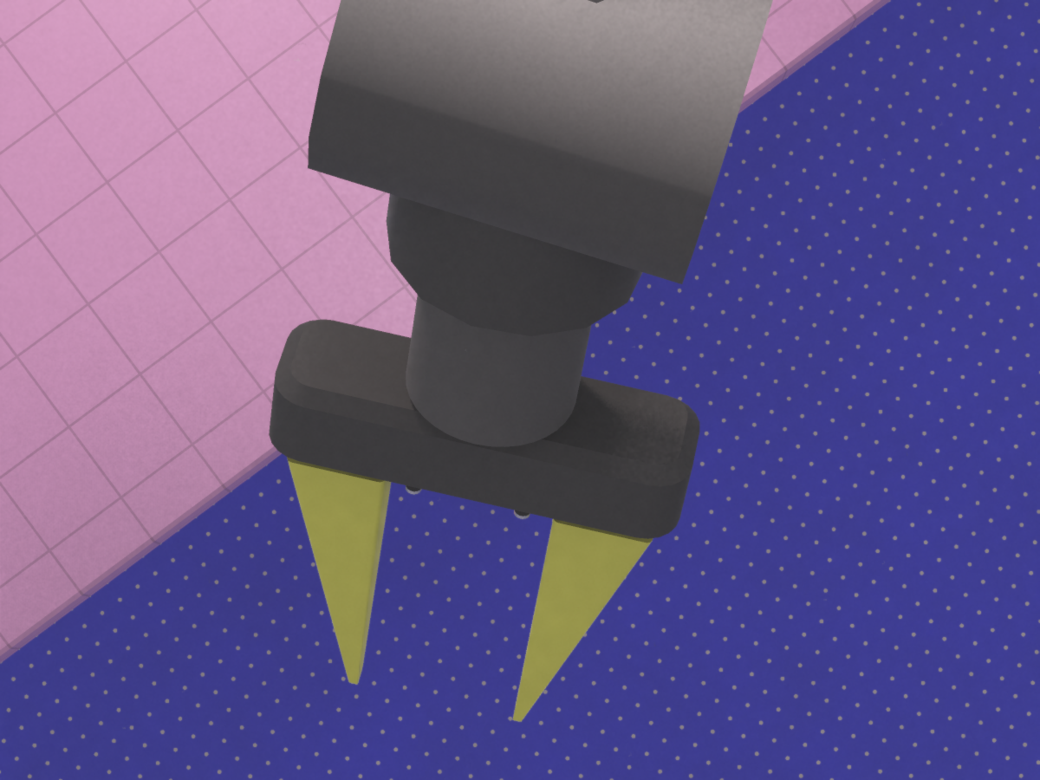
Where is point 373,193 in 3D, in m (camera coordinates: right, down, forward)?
(-0.066, -0.089, 1.425)

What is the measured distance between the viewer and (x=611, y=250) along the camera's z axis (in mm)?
843

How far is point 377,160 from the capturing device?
0.833m

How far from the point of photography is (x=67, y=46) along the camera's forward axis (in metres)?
1.430

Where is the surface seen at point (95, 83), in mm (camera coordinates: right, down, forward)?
(-192, -139, 1429)

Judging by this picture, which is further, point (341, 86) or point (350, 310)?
point (350, 310)

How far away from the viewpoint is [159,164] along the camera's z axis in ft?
4.677

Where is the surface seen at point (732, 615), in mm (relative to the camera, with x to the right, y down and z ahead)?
(140, 148, 2068)

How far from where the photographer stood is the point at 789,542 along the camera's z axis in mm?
2072

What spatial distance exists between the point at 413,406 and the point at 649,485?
7.4 cm

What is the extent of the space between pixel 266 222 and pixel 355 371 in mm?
486

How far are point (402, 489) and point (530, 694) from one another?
41.14 inches

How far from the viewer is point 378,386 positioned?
94.4 cm

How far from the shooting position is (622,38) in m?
0.808

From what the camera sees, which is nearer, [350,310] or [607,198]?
[607,198]

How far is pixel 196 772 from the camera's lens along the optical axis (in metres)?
2.057

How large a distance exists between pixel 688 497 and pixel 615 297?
119.5 centimetres

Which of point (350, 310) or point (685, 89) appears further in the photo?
point (350, 310)

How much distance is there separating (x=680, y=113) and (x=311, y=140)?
100 mm

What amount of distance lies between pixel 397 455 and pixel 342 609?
91 millimetres

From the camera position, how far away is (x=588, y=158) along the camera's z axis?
0.814m
